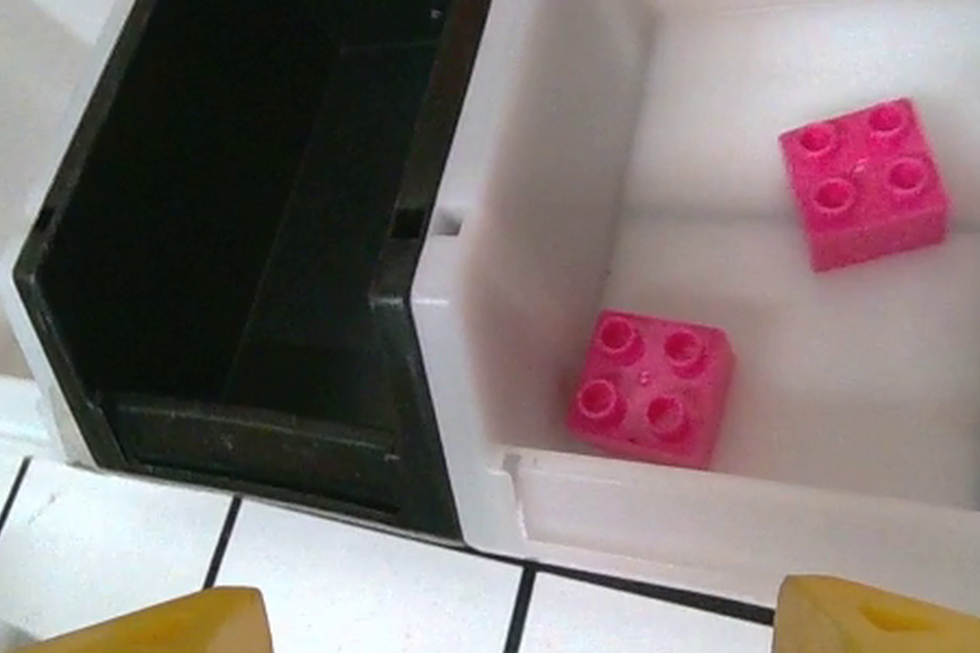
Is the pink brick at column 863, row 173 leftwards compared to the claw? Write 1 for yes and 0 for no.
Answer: 0
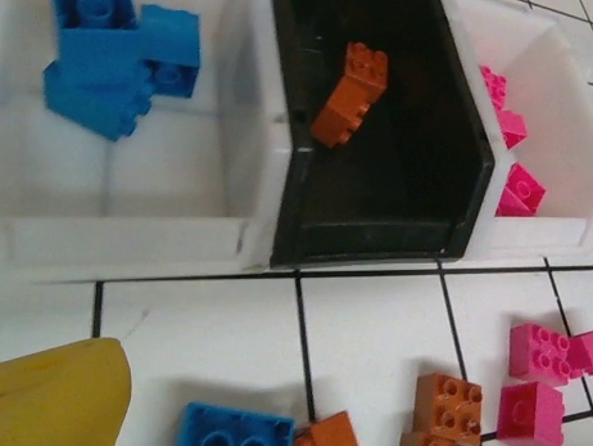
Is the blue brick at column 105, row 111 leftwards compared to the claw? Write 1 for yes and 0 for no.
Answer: 1
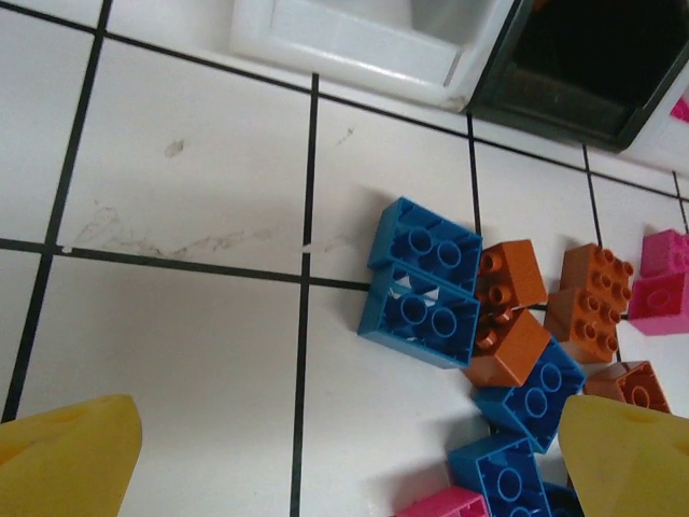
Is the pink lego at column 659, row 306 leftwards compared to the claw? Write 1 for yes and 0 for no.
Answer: 0
